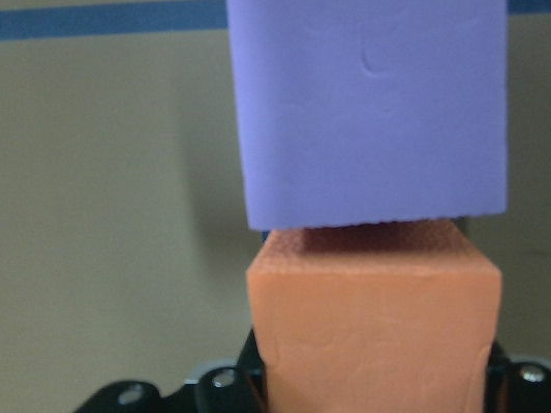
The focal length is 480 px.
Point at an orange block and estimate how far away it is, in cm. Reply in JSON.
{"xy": [375, 350], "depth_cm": 11.4}
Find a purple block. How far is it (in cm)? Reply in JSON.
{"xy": [370, 90], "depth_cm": 9.7}
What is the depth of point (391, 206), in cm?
9.9
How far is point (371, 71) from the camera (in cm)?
9.6
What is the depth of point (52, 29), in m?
0.170
